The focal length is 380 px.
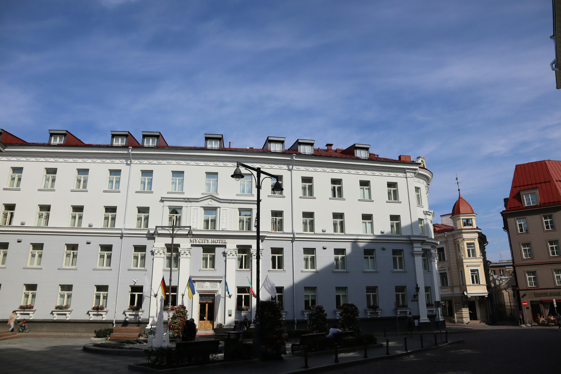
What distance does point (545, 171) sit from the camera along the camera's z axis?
51.9m

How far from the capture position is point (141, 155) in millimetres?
33969

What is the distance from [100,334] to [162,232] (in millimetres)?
8628

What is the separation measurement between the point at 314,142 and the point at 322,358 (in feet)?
76.8

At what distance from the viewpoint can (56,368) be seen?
1479 cm

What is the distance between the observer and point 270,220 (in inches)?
1337

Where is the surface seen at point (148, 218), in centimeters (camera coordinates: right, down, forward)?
(-1126, 269, 3269)

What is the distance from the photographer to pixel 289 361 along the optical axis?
17.2 metres

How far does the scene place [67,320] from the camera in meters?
29.6

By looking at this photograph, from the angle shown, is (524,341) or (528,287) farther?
(528,287)

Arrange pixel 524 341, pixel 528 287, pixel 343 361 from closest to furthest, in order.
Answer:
1. pixel 343 361
2. pixel 524 341
3. pixel 528 287

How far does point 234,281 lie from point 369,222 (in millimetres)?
13888

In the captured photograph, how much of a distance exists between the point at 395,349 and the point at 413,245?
1681cm

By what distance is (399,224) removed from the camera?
1455 inches

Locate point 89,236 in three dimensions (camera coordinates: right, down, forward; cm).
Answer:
(-1578, 408, 3180)

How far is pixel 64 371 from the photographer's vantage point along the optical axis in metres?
14.2

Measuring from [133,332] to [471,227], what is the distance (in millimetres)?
47255

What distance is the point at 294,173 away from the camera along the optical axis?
35.7 metres

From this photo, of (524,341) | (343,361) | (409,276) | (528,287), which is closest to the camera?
(343,361)

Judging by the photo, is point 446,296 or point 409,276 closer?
point 409,276

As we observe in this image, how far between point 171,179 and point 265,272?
11.5 m

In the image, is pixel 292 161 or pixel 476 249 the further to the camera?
pixel 476 249

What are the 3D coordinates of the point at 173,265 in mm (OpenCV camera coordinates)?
(-8786, 6474, 31531)
